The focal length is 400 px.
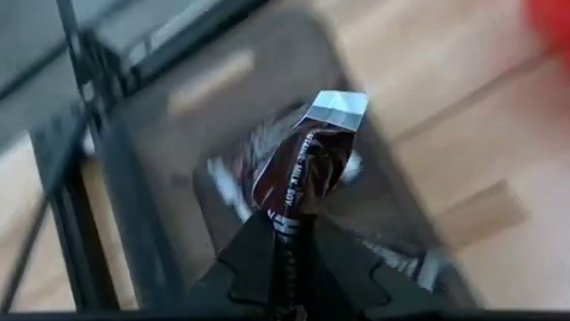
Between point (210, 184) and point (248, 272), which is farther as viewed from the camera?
point (210, 184)

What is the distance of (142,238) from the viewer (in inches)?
11.03

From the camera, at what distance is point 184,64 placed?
30.5cm

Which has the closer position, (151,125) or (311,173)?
(311,173)

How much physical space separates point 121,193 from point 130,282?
6.5 cm

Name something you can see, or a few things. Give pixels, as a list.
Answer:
- dark brown mini bar [294, 167]

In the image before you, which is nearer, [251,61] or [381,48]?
[381,48]

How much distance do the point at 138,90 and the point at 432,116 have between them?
0.213 m

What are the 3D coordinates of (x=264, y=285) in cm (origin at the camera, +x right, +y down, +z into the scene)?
(-0.3, 2.1, 6.6)

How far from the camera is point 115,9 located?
4.935 ft

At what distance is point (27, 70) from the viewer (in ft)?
5.269

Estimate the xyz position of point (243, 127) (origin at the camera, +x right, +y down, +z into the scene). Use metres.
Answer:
(-0.029, -0.023, 0.278)

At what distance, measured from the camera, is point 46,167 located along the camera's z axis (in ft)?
0.987

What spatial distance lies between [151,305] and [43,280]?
11.1 cm

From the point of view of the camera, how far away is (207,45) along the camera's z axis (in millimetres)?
301

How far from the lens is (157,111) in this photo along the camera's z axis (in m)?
0.304

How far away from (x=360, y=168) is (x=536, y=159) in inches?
3.53

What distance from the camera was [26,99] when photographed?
1.566m
